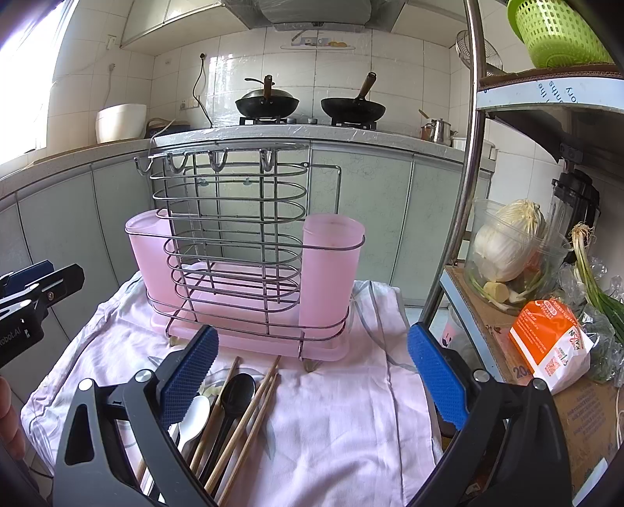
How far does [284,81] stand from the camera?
3.764 ft

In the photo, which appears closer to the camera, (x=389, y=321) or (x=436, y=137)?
(x=389, y=321)

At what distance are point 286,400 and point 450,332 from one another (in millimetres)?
715

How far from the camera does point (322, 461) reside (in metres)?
0.16

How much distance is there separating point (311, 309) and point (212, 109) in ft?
5.14

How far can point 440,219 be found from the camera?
2.894 feet

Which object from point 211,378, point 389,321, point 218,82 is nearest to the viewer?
point 211,378

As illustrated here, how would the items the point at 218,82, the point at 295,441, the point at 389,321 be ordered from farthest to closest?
the point at 218,82 > the point at 389,321 > the point at 295,441

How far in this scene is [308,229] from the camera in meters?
0.21

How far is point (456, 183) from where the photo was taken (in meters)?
0.81

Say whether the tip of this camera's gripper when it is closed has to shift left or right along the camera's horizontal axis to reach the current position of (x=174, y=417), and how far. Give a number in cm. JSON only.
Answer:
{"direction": "left", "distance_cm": 5.0}

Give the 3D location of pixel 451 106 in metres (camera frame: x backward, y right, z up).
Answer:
(-1.061, 0.832, 0.905)

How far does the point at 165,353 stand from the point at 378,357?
0.898 ft

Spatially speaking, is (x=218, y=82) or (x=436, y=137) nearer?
(x=436, y=137)

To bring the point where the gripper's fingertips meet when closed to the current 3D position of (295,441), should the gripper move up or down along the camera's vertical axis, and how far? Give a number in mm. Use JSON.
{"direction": "down", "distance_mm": 140}

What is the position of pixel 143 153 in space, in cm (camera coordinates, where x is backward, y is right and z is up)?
(-80.7, -76.5, 46.5)

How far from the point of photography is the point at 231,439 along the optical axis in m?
0.16

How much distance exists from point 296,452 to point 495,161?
1.12m

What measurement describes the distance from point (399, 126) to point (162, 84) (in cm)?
168.1

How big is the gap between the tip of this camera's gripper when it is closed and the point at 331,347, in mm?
144

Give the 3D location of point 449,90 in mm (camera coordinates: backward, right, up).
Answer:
(-1036, 842, 1025)

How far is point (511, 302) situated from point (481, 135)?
1.048 ft

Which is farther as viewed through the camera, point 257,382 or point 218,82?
point 218,82

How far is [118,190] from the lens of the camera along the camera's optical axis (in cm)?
71.7

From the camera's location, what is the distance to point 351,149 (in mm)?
808

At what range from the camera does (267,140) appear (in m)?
0.82

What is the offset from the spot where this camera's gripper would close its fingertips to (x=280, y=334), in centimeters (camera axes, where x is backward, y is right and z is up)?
(-13.2, -3.9, -5.1)
